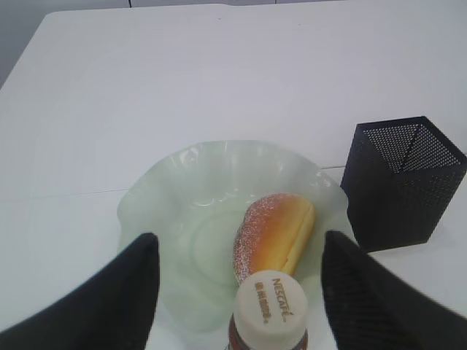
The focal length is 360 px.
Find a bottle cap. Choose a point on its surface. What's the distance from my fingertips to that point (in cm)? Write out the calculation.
Where the fingertips would meet: pixel (241, 257), depth ≈ 12.0 cm
Bottle cap: pixel (272, 302), depth ≈ 15.3 cm
Ahead = object depth - fingertip depth = 15.3 - 12.0 = 3.3 cm
Right of the fingertips ≈ 1.4 cm
Down from the fingertips ≈ 2.7 cm
Total distance = √(ahead² + right² + down²) = √(3.3² + 1.4² + 2.7²) = 4.5 cm
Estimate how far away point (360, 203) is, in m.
0.355
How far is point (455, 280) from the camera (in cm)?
34.0
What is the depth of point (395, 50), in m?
0.696
